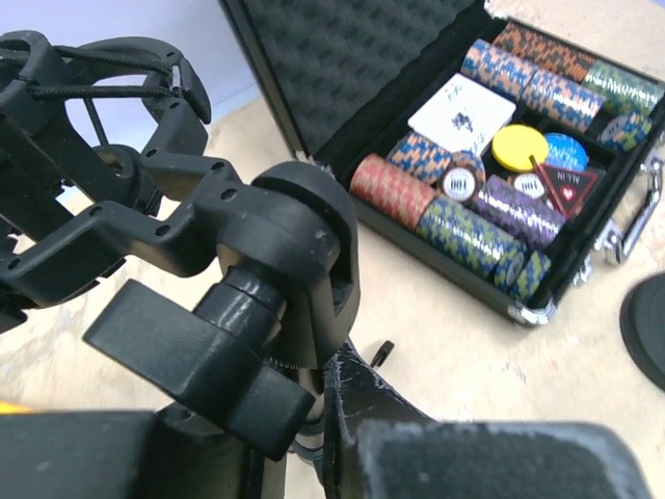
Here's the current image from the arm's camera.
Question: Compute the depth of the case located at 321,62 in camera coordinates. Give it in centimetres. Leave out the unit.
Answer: 36

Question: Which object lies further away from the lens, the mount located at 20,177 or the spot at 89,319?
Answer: spot at 89,319

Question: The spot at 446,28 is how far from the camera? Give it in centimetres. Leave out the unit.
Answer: 46

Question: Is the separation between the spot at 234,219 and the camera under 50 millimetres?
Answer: No.

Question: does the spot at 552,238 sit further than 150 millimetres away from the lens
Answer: Yes.

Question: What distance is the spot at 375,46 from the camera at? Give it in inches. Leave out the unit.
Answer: 16

